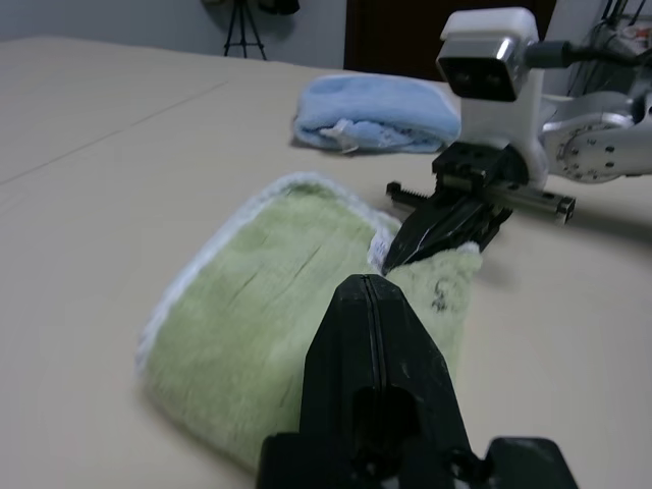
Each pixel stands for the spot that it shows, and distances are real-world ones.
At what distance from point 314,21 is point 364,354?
7.799ft

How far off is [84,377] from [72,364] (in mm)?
12

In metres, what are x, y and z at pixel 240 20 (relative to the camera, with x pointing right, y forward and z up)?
(-0.461, 2.130, 1.213)

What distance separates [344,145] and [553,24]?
1.811 metres

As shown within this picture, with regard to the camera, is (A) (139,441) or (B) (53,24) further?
(B) (53,24)

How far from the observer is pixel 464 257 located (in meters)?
0.231

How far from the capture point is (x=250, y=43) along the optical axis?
224.4 cm

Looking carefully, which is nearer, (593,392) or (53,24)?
(593,392)

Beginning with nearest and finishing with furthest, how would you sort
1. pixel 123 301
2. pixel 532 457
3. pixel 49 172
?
pixel 532 457 → pixel 123 301 → pixel 49 172

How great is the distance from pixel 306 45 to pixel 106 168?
2107 mm

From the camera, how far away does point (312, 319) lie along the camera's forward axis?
0.592 ft

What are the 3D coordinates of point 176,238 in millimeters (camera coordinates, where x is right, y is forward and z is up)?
(-111, 296, 6)

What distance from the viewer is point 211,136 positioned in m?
0.444

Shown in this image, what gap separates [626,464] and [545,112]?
0.220 metres

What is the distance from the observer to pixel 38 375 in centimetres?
20.4

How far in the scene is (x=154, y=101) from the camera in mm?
530

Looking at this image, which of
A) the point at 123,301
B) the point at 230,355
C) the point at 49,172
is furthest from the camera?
the point at 49,172

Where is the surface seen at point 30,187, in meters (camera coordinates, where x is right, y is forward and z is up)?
(-0.261, 0.349, 0.052)

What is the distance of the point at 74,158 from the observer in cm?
39.4

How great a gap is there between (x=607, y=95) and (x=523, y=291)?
14.5 cm

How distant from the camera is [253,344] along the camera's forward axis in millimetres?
168

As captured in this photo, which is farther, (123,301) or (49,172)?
(49,172)

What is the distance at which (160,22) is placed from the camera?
1.618 meters
